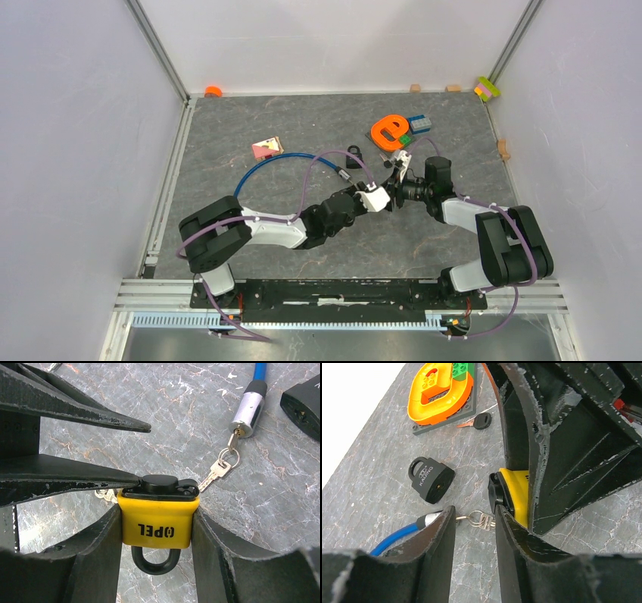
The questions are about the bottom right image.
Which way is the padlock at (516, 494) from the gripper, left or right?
Right

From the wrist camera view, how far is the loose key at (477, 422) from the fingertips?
8.1 inches

